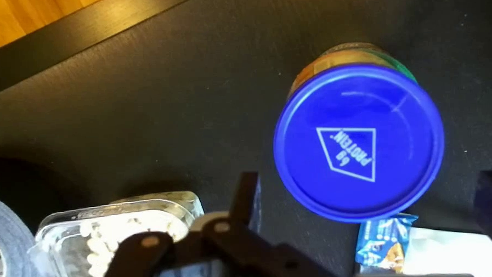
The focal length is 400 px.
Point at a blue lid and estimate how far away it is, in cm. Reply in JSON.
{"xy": [358, 131], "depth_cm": 21.0}
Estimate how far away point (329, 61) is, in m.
0.223
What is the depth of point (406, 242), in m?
0.350
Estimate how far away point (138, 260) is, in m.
0.099
